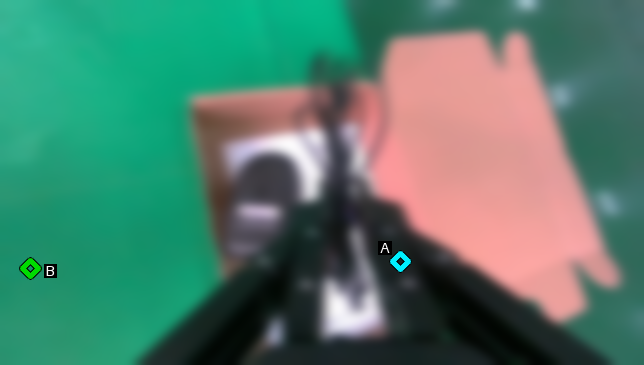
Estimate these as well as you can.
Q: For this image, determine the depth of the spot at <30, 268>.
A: 237 mm
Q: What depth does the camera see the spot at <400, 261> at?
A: 97 mm
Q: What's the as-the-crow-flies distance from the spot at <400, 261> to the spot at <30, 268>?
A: 275 mm
